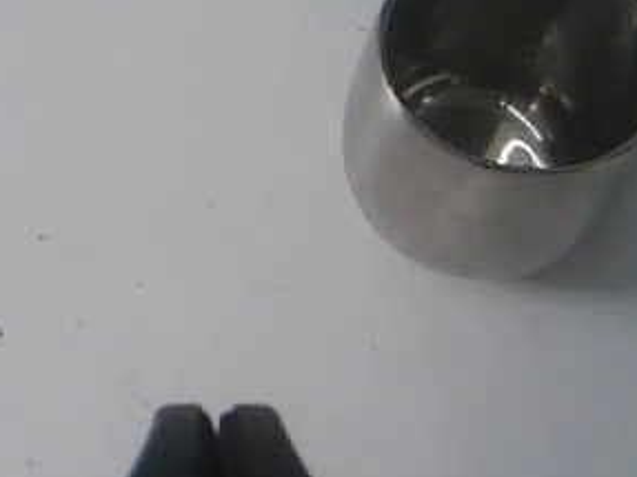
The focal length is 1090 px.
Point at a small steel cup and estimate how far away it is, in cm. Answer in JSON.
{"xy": [516, 78], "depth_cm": 30.6}
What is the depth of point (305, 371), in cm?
29.8
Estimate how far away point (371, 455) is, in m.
0.29
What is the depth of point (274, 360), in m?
0.30
